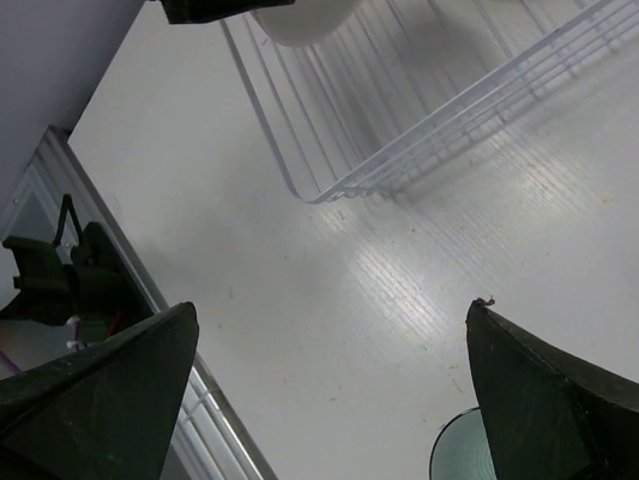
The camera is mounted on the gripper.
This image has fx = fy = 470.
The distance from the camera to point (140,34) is 65.6 centimeters.
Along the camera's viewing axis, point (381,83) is 44.8 centimeters out.
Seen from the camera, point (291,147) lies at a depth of 49.9 centimeters.
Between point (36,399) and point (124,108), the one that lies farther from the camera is point (124,108).
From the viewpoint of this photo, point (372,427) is 42.6 centimeters away.
